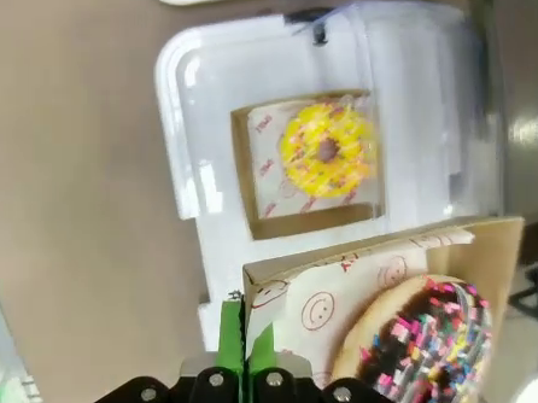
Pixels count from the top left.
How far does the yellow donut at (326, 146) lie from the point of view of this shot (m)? roughly 0.41 meters
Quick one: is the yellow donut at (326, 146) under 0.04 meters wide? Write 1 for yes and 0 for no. 0
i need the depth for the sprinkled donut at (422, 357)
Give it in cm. roughly 16 centimeters
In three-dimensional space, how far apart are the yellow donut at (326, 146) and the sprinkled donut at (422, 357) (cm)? roughly 28 centimeters
